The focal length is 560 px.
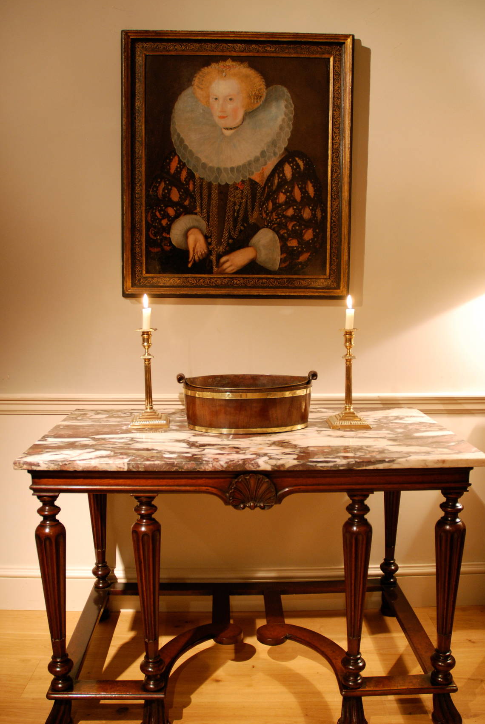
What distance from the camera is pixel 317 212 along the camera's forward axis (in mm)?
2109

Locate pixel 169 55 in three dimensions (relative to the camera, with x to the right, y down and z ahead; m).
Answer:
(-0.26, -1.11, 2.04)

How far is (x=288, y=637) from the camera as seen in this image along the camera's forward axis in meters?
1.86

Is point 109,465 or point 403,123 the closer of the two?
point 109,465

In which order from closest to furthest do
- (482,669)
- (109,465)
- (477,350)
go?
(109,465) < (482,669) < (477,350)

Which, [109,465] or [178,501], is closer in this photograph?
[109,465]

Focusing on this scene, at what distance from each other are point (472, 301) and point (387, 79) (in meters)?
0.90

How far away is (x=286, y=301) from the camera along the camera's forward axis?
2163 millimetres

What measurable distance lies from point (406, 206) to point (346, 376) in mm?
769

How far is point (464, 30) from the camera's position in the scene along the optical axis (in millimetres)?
2095

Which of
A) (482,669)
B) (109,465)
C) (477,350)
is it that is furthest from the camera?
(477,350)

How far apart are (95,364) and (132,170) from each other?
2.43 ft

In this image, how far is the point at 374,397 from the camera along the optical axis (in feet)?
7.22

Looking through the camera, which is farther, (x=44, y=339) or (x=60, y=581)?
(x=44, y=339)

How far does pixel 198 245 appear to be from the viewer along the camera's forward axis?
2.11 m

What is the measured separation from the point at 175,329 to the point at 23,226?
687 mm

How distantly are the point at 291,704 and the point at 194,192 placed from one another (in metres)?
1.76

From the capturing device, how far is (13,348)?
7.14 ft

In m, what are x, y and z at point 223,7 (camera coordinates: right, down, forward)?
(-0.07, -1.29, 2.06)

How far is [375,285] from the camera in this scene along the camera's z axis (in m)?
2.18

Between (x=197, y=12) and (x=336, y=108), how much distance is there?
61 centimetres

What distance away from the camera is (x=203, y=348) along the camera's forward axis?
217cm

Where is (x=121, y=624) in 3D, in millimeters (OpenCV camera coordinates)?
(-469, 1015, 2155)
